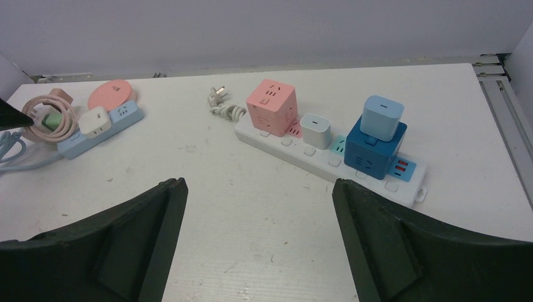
If a loop walks image rows from top to bottom, which of the pale blue charger @ <383, 116> or the white strip does it hit last? Answer: the white strip
Suppose a half-photo thumbnail must exclude the white strip. Which half, left or right, should it show? Answer: left
Scanning the photo from right to left, which object comes up first: the pink cube @ <271, 106> or the pale blue charger @ <383, 116>? Answer: the pale blue charger
When the white strip is dragged toward the photo's centre, which side of it trails, left or right? Answer: right
Would a robot be mistaken if it reported that the pale blue charger @ <383, 116> appears left of the pink cube @ <271, 106> in the camera image? Answer: yes
